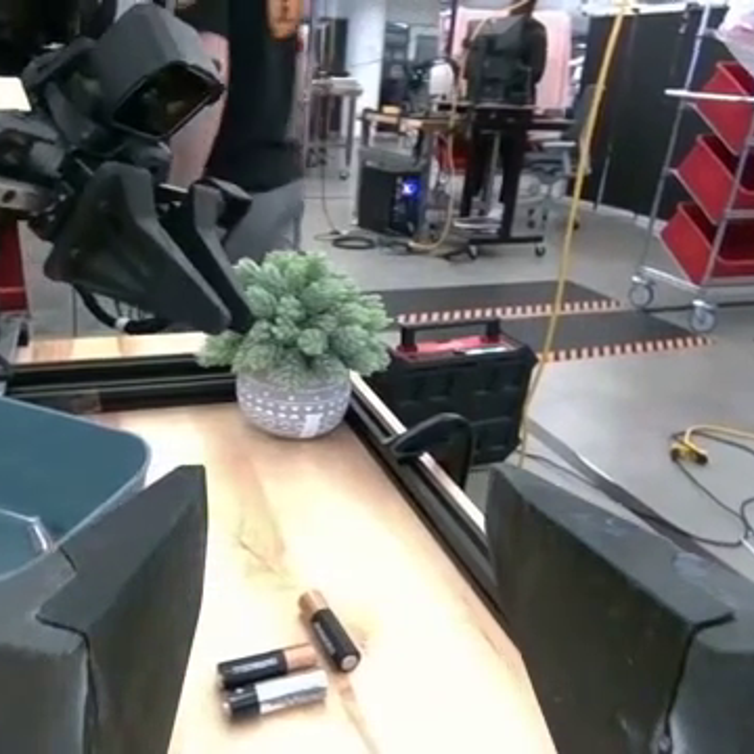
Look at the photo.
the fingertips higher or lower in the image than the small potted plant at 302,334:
lower
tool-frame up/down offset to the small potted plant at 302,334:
down by 85 mm
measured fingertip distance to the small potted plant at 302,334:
384 mm
